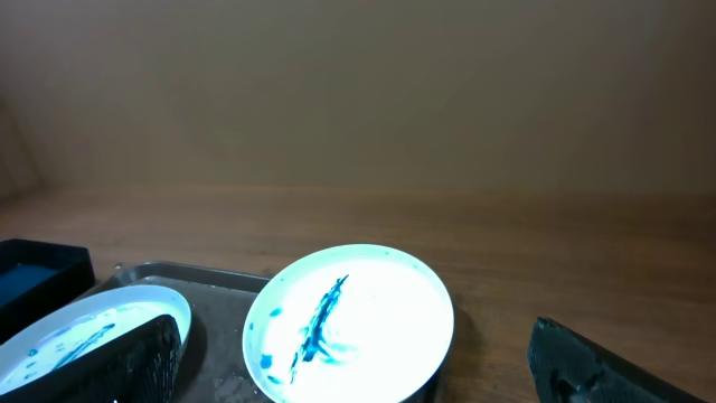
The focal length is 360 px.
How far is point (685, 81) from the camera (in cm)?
47.1
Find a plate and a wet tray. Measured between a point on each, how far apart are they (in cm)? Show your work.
Plate: at (349, 326), depth ~ 33.2 cm
Wet tray: at (219, 291), depth ~ 41.5 cm
Difference in the image plane ~ 15.0 cm
Depth difference = 41.5 - 33.2 = 8.3 cm
Total distance = sqrt(difference in the image plane**2 + depth difference**2) = sqrt(15.0**2 + 8.3**2) = 17.1 cm
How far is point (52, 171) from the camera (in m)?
0.86
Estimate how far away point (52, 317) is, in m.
0.37
